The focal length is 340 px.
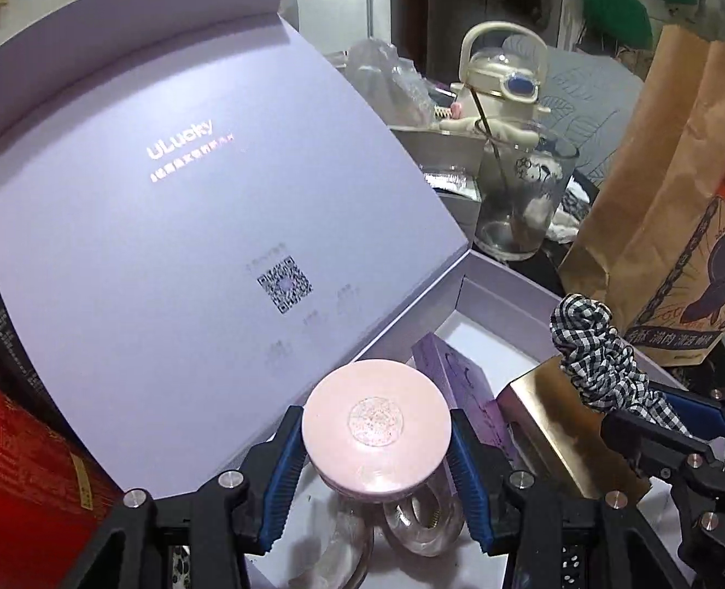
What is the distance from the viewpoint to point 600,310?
12.1cm

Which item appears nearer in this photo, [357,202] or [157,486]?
[157,486]

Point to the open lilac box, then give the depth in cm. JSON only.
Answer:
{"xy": [505, 292], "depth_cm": 19.6}

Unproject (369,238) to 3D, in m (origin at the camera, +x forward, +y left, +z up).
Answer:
(0.165, -0.003, 0.028)

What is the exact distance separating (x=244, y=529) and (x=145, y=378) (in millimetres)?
77

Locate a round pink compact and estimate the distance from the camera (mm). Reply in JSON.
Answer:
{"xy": [376, 431], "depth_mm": 98}

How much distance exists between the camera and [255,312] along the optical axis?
0.13m

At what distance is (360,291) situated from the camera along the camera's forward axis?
0.16m

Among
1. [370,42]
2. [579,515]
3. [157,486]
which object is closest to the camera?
[579,515]

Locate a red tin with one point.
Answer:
[7,483]

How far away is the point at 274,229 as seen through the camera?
0.14m

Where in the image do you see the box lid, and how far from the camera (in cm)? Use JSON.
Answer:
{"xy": [182, 221], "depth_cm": 12.6}

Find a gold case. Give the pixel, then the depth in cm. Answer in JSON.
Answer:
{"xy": [554, 439], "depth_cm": 13.2}

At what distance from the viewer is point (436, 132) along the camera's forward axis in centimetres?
21.1

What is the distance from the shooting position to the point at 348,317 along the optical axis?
15.2 centimetres

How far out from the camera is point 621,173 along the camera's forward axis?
0.16 meters

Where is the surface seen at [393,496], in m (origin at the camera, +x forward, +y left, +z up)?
(0.087, -0.009, -0.060)

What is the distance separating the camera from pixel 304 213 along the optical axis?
0.15 m

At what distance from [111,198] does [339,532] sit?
173 mm

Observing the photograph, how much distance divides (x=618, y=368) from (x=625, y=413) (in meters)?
0.02

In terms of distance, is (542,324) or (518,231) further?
(518,231)

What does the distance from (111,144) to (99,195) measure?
0.093 ft
